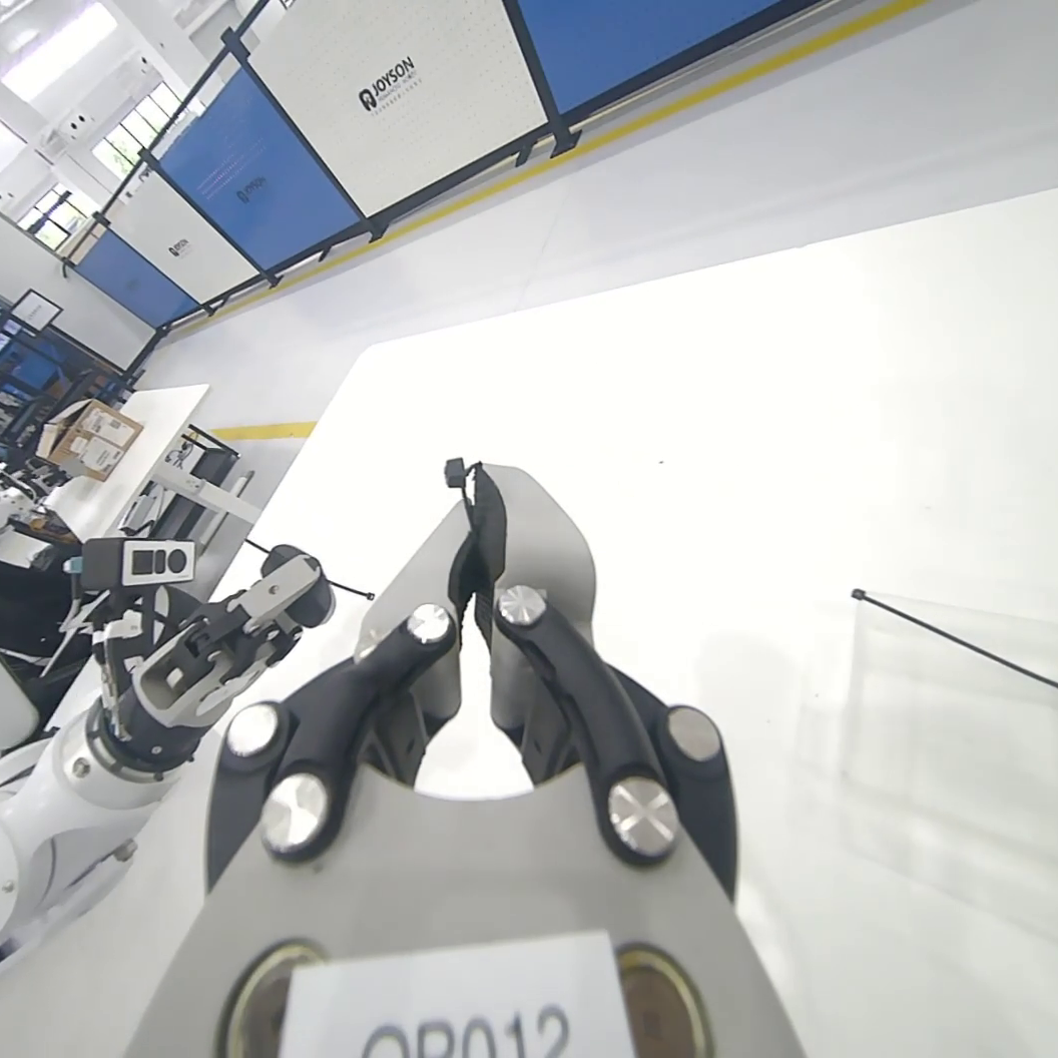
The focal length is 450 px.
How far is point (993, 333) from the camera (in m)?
0.29
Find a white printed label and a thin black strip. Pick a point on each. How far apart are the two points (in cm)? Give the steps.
White printed label: pixel (546, 997), depth ≈ 4.4 cm
Thin black strip: pixel (859, 593), depth ≈ 25.7 cm
Offset in the image plane ≈ 19.9 cm
Depth offset = 25.7 - 4.4 = 21.3 cm
Straight-line distance = √(offset in the image plane² + depth offset²) = √(19.9² + 21.3²) = 29.1 cm
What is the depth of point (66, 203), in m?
3.76
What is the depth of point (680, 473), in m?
0.36
